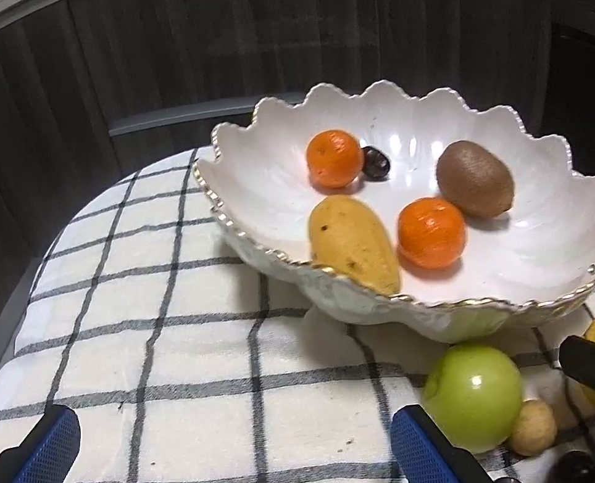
is the camera less than 420 mm away from the white checked cloth at (178, 375)
Reply YES or NO.
YES
What's the z-distance of the small tan fruit at (534, 427) from the camera? Answer in a sentence.
The estimated depth of the small tan fruit at (534, 427) from the camera is 133 mm.
is the spot at (412, 226) further away than 400 mm from cam
Reply YES or NO.
NO
What is the range offset of the spot at (251, 49) behind the spot at (511, 451)? Answer in a sentence.
Measured from the camera, the spot at (251, 49) sits behind the spot at (511, 451) by 545 mm.
How far does the camera sit from the spot at (454, 297)? Answer in a sentence.
The camera sees the spot at (454, 297) at a depth of 215 mm.
